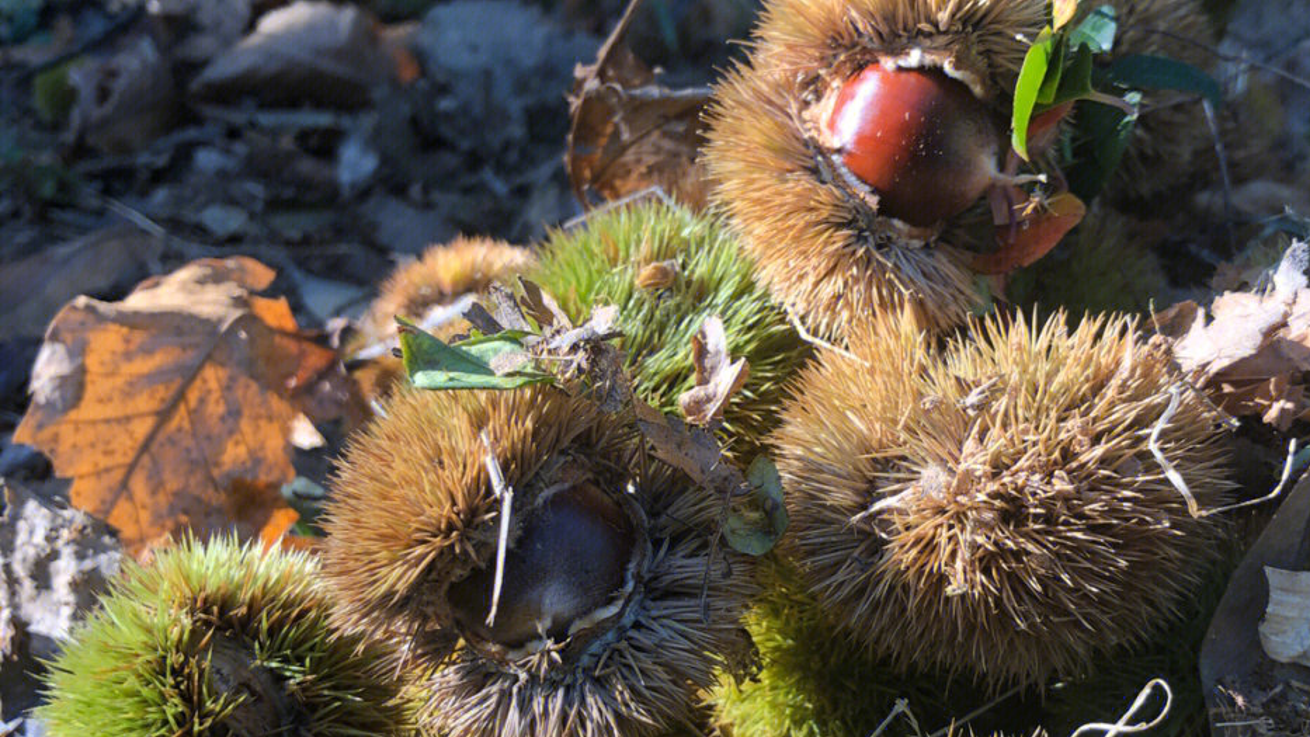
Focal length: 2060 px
Q1. Give me the depth of pixel column 765, row 500. [centimetres]
A1. 30.8

Q2. distance from the dark brown chestnut at column 913, row 141 to pixel column 465, row 543 (centimetres)?
A2. 9.6

Q3. Please tell me the depth of pixel column 538, row 567 as seen from the camera. [centimetres]
A3. 29.4

Q4. how far apart pixel column 670, row 294 and the dry brown leaf at column 183, row 400
[centimetres]
A4. 13.8

Q5. For this image, determine the depth of the dark brown chestnut at column 913, row 141. [centimetres]
A5. 32.2

Q6. How far off is pixel column 765, row 500 from pixel column 538, row 567 (centimetres)?
A6. 3.7

